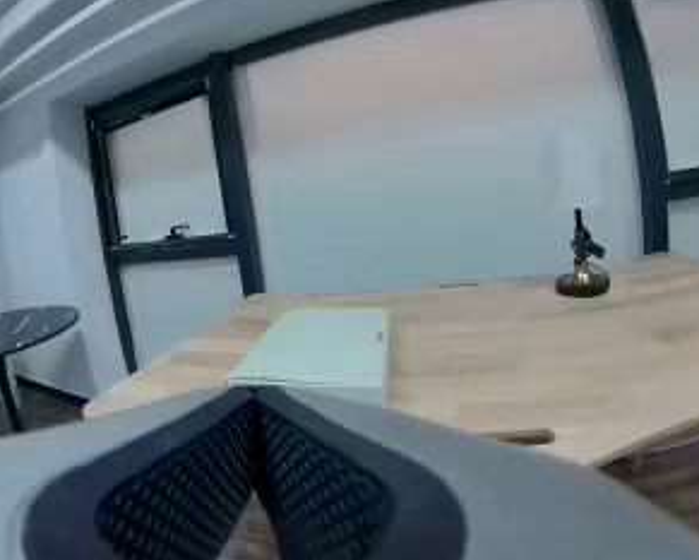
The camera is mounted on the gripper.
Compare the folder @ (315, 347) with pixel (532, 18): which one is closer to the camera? the folder @ (315, 347)
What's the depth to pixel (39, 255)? 1.53 m
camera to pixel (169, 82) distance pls 1.39 m
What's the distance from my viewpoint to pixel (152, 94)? 1.42 m
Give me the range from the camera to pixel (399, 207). 1.41 m
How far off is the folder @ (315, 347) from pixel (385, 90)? 1.09 m
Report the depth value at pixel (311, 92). 1.36 m
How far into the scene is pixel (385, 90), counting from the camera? 1.30 m
